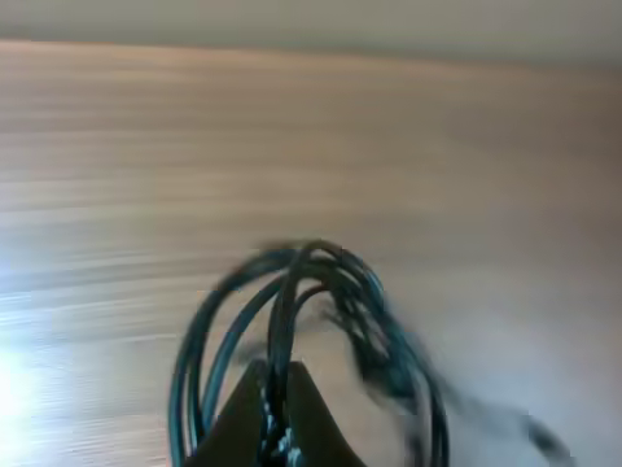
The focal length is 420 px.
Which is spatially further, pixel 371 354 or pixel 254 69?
pixel 254 69

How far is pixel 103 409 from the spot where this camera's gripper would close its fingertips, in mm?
247

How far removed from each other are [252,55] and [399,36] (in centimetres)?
16.4

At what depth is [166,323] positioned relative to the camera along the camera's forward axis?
31.2cm

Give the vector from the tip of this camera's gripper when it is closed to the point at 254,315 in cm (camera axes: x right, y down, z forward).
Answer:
(-3.6, 3.0, 22.8)

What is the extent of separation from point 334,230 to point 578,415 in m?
0.261

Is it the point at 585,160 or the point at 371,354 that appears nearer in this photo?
the point at 371,354

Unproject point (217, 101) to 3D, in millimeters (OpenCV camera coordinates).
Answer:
(-89, -124, 392)

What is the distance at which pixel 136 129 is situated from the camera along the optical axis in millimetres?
362

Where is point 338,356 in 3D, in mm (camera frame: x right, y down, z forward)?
(21, 97, 334)

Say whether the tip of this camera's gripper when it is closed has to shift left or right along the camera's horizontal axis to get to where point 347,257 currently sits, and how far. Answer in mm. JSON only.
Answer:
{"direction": "right", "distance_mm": 39}

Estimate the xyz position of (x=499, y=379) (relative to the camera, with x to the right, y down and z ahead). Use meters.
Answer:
(0.159, 0.123, 0.365)

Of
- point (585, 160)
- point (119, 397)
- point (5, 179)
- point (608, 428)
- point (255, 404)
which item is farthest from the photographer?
point (585, 160)

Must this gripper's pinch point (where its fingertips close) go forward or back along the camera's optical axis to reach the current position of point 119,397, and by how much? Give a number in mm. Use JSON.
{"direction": "forward", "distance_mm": 191}

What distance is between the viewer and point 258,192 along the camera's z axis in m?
0.370

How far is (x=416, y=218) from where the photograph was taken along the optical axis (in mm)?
401

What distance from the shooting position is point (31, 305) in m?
0.291

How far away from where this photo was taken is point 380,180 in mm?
406

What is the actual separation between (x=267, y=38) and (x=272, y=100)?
0.243 feet

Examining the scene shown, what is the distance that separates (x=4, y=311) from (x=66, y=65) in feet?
0.738

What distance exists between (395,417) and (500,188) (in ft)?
0.825

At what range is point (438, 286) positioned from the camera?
38.2cm

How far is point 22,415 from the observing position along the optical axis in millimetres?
267

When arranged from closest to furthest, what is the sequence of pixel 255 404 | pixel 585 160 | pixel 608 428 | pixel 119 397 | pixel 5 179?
pixel 255 404
pixel 119 397
pixel 5 179
pixel 608 428
pixel 585 160

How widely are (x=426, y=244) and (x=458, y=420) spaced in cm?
14.9

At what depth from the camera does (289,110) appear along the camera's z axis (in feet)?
1.342
